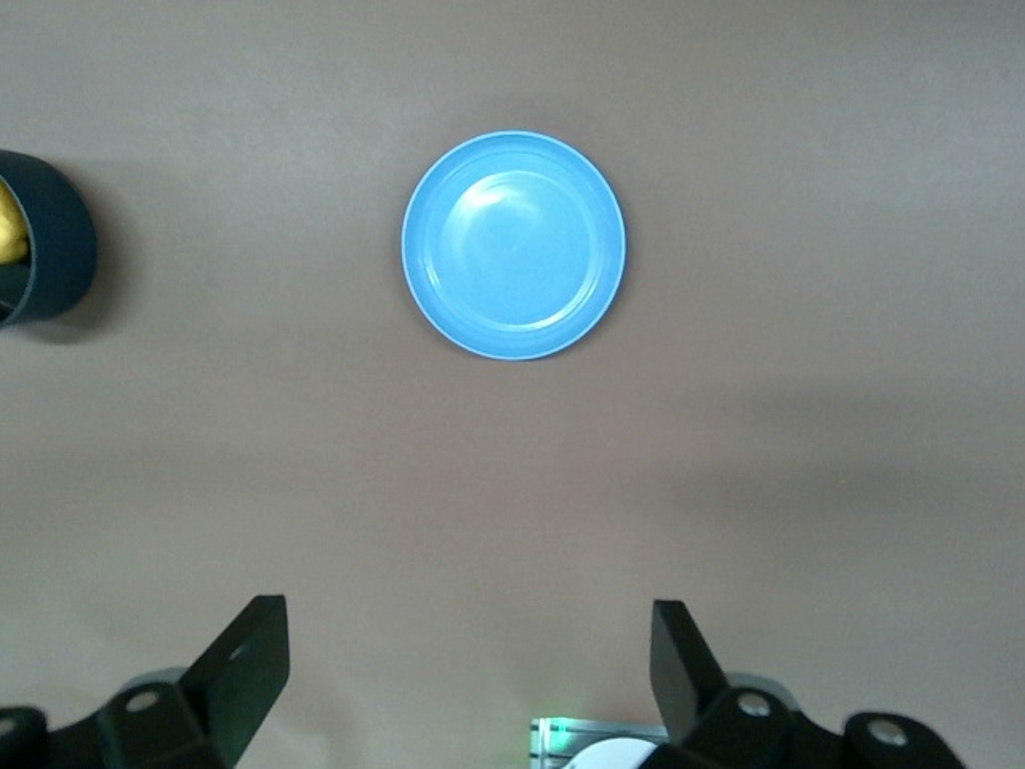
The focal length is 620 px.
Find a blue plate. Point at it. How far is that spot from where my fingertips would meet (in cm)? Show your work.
Where the fingertips would meet: at (475, 612), depth ≈ 16.4 cm
Blue plate: at (514, 233), depth ≈ 55.7 cm
Forward = object depth − fingertip depth = 55.7 − 16.4 = 39.3 cm
Right of the fingertips ≈ 0.9 cm
Down from the fingertips ≈ -19.8 cm
Distance = √(forward² + right² + down²) = √(39.3² + 0.9² + (-19.8)²) = 44.0 cm
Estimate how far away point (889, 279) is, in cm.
54.6
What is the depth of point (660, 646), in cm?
13.8
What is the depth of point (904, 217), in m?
0.534
